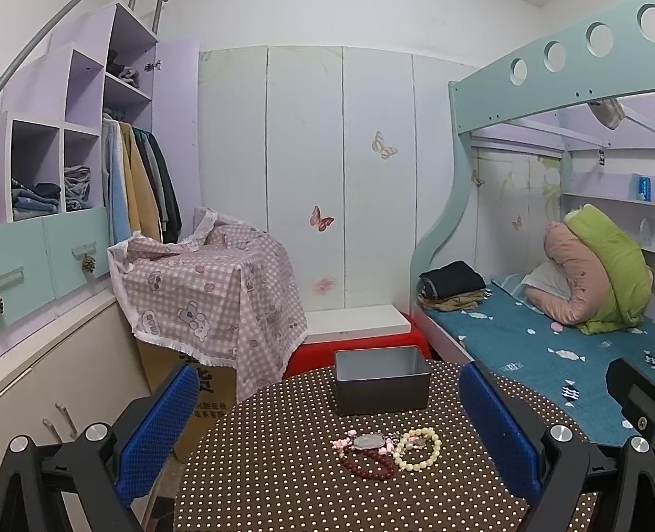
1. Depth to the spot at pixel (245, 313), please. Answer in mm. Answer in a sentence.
Along the camera's viewing axis, the spot at pixel (245, 313) is 937 mm out.
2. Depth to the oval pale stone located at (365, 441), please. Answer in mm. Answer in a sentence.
Along the camera's viewing axis, the oval pale stone located at (365, 441) is 393 mm out.
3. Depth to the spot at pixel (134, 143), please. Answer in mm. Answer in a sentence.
Along the camera's viewing axis, the spot at pixel (134, 143) is 1087 mm out.
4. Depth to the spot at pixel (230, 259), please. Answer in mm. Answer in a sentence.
Along the camera's viewing axis, the spot at pixel (230, 259) is 1046 mm out.
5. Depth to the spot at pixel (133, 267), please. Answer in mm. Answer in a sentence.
Along the camera's viewing axis, the spot at pixel (133, 267) is 962 mm out.
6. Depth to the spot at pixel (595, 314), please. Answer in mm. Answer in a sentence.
Along the camera's viewing axis, the spot at pixel (595, 314) is 1120 mm out.
